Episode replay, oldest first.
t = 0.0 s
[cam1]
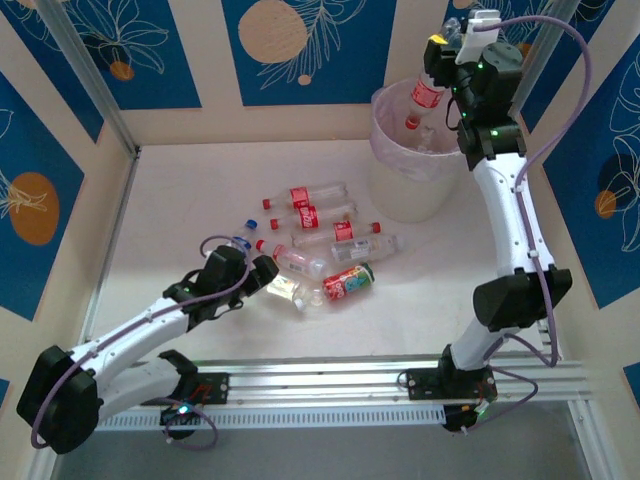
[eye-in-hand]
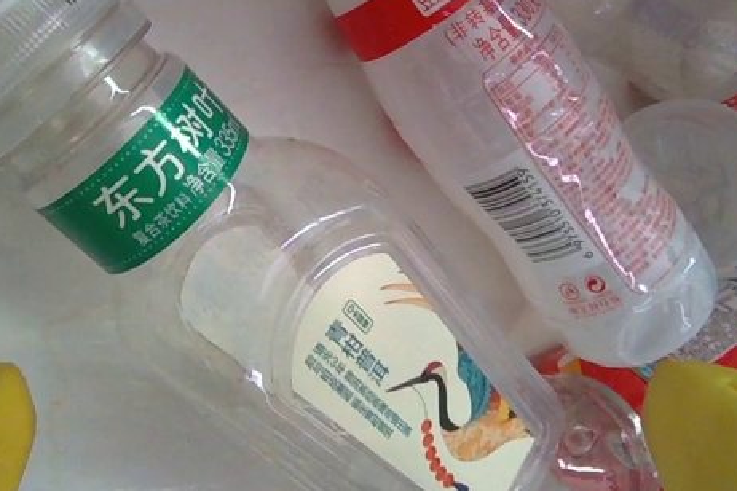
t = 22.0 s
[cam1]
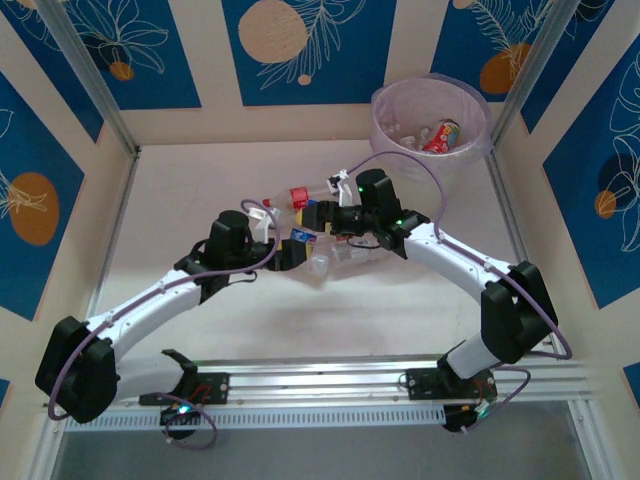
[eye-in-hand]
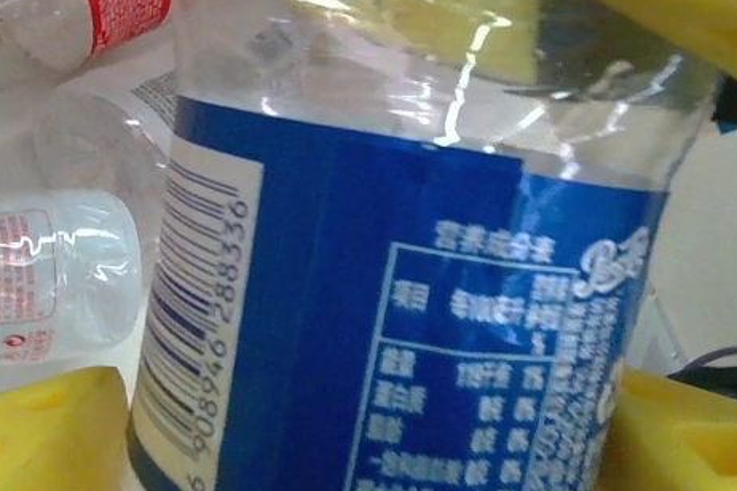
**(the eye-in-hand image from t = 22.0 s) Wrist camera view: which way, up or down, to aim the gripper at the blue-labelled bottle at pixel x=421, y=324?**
up

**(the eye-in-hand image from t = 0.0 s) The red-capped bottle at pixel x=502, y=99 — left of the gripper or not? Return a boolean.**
false

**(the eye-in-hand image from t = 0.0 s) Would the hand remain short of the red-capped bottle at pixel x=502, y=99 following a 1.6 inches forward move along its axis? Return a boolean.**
true

